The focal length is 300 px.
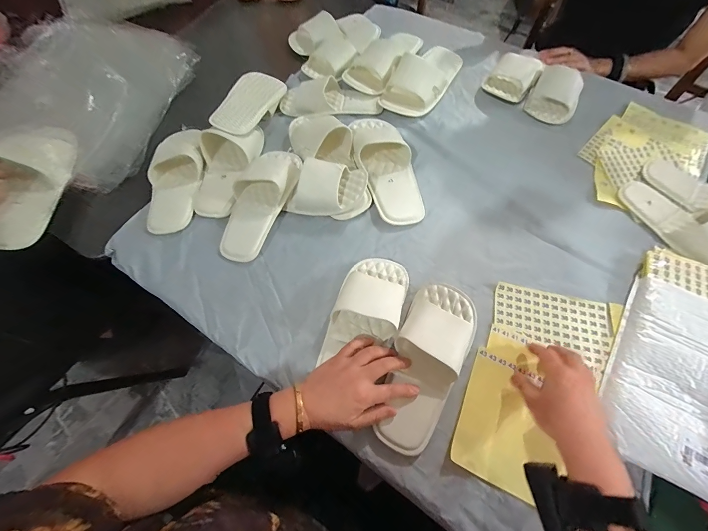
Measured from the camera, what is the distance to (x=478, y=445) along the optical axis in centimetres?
39.3

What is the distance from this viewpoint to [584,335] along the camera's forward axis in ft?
1.510

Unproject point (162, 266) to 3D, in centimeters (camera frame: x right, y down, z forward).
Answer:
(-33.2, 0.2, 52.8)

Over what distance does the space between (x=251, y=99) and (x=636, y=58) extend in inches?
36.02

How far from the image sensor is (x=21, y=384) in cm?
64.1

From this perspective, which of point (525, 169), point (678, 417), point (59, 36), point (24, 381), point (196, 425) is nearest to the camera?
point (196, 425)

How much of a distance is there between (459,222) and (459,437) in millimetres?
335

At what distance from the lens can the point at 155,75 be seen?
0.707 m

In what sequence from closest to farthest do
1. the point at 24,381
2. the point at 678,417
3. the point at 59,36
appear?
the point at 678,417 < the point at 24,381 < the point at 59,36

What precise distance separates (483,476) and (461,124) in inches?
24.96

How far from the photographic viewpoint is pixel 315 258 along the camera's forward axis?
51.9 centimetres

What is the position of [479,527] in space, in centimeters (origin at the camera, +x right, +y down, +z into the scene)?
(14.9, 31.2, 36.3)

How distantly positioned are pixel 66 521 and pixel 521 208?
68.4cm

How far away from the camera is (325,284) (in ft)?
1.635

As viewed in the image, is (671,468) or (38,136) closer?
(671,468)

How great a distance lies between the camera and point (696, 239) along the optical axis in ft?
1.651

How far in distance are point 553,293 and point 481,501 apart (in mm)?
316

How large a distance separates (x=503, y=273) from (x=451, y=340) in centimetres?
16.1

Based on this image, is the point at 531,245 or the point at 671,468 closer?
the point at 671,468

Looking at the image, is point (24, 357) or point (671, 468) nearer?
point (671, 468)

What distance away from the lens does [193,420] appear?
348mm

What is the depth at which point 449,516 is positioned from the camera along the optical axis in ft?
1.212

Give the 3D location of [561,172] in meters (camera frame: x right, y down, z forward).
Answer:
(0.401, -0.180, 0.588)
